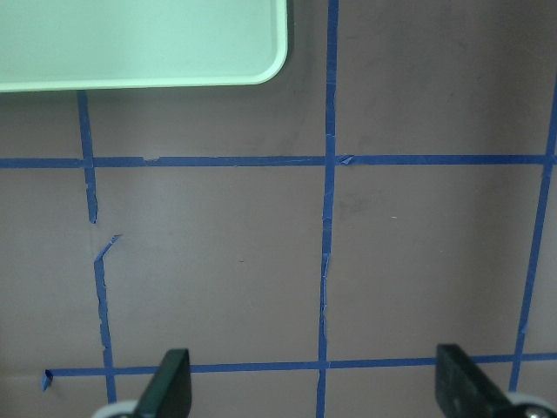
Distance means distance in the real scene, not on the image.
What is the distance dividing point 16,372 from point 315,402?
343 millimetres

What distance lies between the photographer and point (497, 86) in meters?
0.41

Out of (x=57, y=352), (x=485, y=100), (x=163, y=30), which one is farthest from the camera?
(x=57, y=352)

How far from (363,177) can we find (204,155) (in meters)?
0.17

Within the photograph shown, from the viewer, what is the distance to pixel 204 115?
1.303 ft

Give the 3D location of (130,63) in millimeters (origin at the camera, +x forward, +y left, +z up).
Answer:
(381, 141, 139)

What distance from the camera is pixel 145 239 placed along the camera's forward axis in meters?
0.42

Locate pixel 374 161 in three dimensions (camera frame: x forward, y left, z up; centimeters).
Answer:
(41.8, -9.8, 5.1)

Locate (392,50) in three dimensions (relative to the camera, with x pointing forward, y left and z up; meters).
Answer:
(0.393, -0.110, 0.156)

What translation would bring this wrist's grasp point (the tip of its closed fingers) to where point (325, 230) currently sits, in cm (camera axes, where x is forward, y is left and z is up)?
(27.2, -3.7, 3.7)

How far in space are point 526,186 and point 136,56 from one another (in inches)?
16.58

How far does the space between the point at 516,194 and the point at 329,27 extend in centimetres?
26.6

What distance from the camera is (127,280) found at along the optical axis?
0.43m

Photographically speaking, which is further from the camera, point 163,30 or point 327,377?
point 327,377

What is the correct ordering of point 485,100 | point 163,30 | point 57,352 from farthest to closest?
point 57,352 → point 485,100 → point 163,30

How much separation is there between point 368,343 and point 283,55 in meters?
0.33

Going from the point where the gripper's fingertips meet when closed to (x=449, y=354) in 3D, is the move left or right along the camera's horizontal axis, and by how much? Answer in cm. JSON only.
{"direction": "right", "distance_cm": 4.5}

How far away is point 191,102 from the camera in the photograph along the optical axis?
0.39m

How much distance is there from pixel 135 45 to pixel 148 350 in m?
0.32

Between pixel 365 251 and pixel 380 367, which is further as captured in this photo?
pixel 380 367

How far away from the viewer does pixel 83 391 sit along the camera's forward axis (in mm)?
461

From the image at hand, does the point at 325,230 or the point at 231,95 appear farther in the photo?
the point at 325,230

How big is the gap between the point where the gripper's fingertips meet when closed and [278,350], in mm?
320

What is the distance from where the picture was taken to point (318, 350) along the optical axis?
1.528ft

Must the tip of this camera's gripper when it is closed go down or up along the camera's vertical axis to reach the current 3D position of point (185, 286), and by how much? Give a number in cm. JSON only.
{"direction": "down", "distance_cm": 2.4}

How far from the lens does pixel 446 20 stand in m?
0.39

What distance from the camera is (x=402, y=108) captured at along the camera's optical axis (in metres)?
0.41
